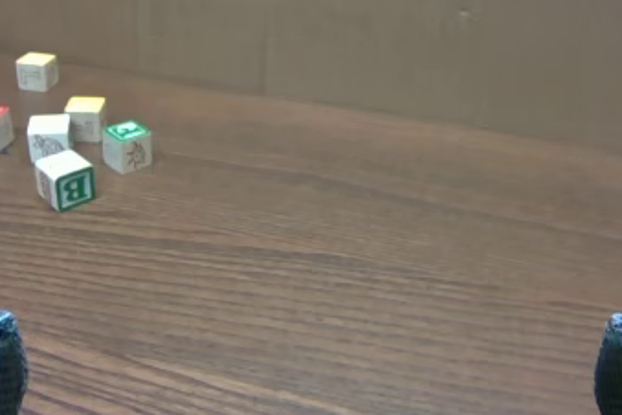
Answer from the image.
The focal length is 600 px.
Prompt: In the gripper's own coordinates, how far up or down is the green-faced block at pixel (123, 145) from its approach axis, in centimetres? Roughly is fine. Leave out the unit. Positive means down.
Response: 14

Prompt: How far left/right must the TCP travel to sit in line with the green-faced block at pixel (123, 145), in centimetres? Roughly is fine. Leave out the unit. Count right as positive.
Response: -15

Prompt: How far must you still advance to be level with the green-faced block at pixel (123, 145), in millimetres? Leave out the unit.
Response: 349

